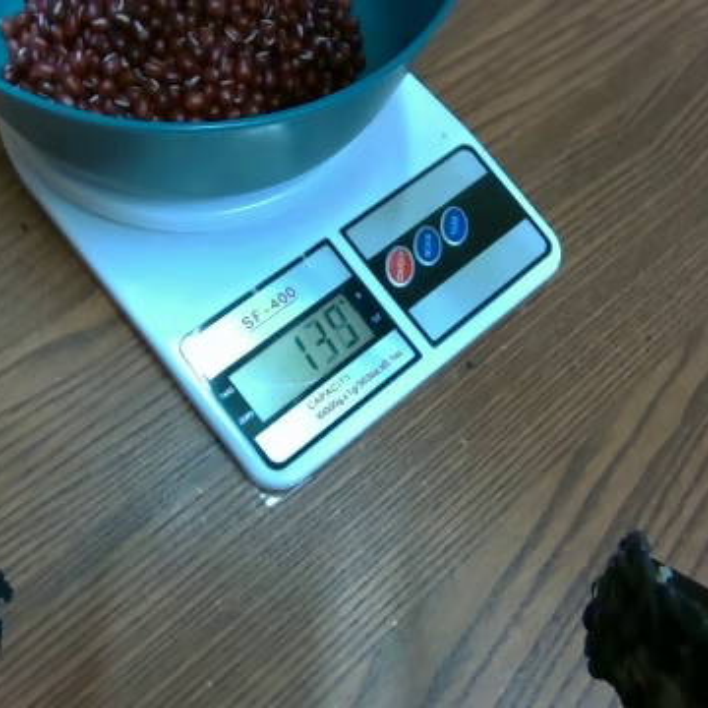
Prompt: Give the straight-line distance between the display seen at <323, 341> and the tool tip. Give it in millimeters.
Response: 137 millimeters in a straight line.

Prompt: Hey, is the hand aimed at the bowl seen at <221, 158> to within about 20 millimeters?
Response: No.

Prompt: Measure how far the round blue MODE button seen at <453, 217> sits above or below the gripper's centerline in the wrist view. Give it in millimeters.
Response: Nudge it 12 millimeters up.

Prompt: 200 millimeters forward along the gripper axis — would that still leave it short of the scale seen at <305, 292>?
Response: No.

